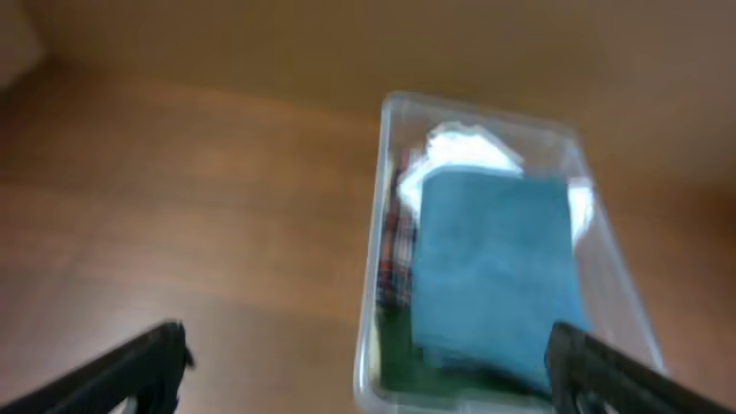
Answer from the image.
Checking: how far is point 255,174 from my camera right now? 21.9 in
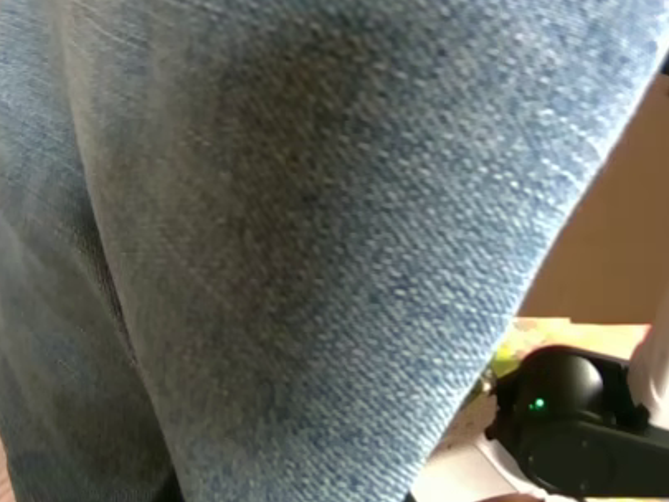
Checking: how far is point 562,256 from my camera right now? 34.3 in
